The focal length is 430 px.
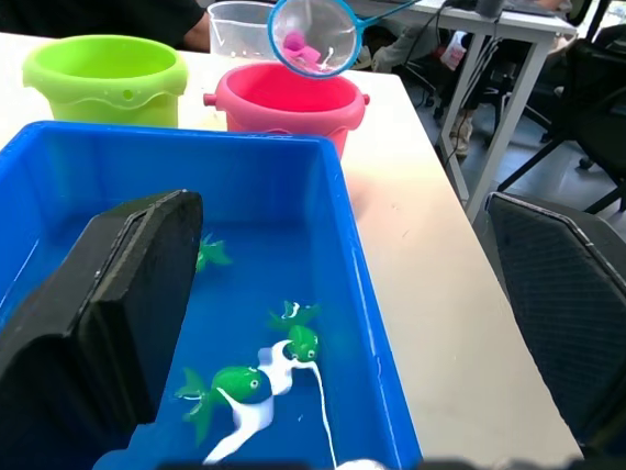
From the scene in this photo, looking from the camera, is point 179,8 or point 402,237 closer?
point 402,237

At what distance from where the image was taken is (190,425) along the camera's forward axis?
193mm

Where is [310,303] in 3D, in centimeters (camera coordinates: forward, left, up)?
(25.8, 0.1, -4.1)

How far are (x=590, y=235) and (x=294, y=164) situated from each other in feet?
0.774

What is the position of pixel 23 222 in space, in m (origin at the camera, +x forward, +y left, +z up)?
(0.249, 0.166, 0.007)

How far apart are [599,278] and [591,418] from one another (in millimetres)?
22

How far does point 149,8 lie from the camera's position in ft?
2.945

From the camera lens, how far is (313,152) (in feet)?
0.947

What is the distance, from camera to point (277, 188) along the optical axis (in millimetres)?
301

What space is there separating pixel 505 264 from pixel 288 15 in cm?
29.8

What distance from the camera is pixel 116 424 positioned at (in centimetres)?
6.6

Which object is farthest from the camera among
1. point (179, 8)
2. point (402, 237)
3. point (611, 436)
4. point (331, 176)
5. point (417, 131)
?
point (179, 8)

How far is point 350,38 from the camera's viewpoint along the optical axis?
1.076ft

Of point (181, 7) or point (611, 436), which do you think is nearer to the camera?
point (611, 436)

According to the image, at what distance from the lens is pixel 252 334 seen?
9.26 inches

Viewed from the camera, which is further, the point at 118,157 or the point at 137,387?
the point at 118,157

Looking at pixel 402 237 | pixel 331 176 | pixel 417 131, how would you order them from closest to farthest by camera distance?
1. pixel 331 176
2. pixel 402 237
3. pixel 417 131

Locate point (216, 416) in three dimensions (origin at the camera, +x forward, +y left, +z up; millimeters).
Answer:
(197, 43, -82)

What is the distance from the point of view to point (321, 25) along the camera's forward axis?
330 mm

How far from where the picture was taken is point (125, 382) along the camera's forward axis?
0.065 meters

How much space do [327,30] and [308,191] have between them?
0.133 metres

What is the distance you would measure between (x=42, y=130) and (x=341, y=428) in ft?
0.791
